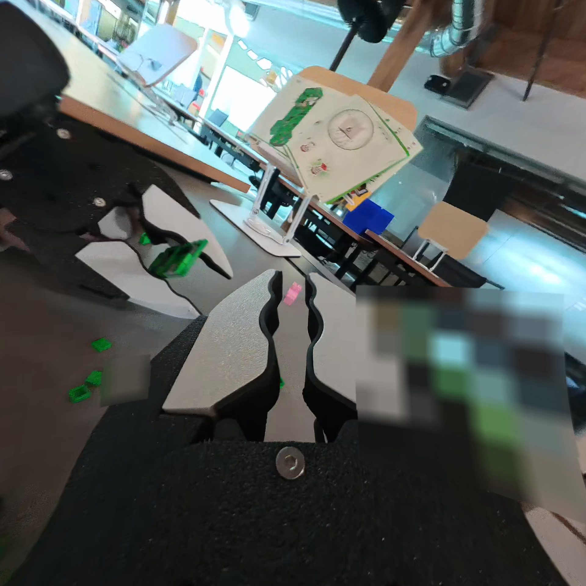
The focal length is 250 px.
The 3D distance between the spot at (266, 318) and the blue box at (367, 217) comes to 185.9 cm.
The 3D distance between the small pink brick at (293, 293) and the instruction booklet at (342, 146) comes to 29.7 cm.
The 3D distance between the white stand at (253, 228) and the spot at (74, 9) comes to 682.8 cm.
